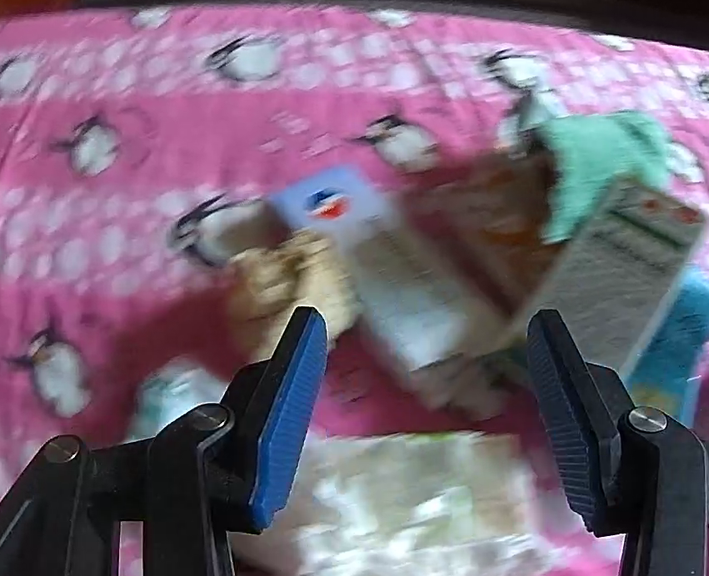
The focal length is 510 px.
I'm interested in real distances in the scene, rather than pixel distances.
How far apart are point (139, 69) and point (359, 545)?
31.3 centimetres

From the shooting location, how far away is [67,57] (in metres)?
0.314

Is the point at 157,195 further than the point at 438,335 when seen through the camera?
Yes

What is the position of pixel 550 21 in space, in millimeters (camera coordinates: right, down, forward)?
(525, -719, 1185)

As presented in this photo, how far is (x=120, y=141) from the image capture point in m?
0.280

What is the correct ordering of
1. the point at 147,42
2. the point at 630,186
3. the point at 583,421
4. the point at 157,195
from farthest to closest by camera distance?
the point at 147,42, the point at 157,195, the point at 630,186, the point at 583,421

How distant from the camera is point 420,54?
325mm

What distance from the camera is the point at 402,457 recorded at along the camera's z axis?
17.8 centimetres

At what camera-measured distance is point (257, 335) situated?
194 millimetres

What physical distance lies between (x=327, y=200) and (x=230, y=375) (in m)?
0.095

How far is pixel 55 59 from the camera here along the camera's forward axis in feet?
1.025

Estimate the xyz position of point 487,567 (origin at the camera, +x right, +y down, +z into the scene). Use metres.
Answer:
(0.041, 0.097, 0.152)

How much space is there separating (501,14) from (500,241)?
4.029ft

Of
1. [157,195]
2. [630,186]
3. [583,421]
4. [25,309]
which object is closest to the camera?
[583,421]

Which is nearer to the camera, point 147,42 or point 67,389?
point 67,389

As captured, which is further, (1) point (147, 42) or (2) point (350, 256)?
(1) point (147, 42)

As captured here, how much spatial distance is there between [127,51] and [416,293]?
0.897 ft

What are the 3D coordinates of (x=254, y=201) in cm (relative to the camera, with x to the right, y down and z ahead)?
(-5.3, -4.4, 26.6)

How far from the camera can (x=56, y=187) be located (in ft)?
0.865

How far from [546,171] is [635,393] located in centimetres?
10.7

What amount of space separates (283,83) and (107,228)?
143 millimetres

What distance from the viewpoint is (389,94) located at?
12.00 inches

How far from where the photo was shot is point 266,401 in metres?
0.090
